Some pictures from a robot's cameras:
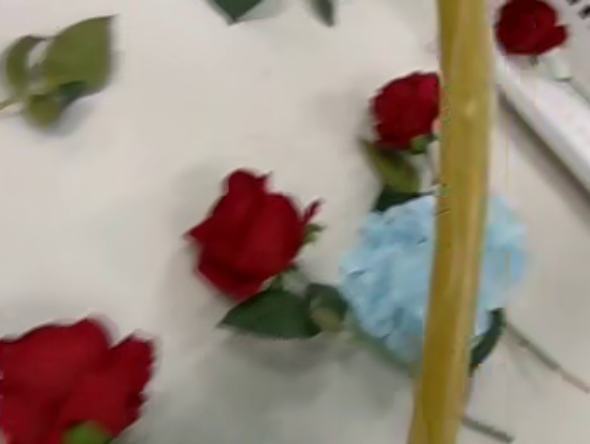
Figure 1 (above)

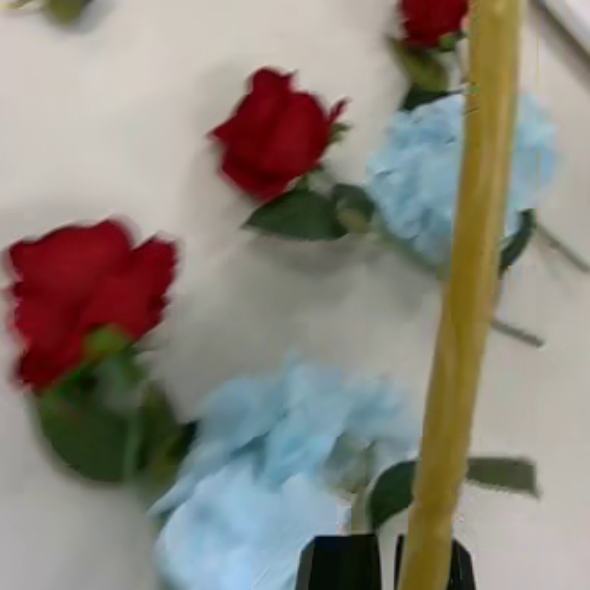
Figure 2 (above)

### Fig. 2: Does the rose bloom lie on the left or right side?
Right

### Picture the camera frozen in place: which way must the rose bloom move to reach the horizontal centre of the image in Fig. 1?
Left

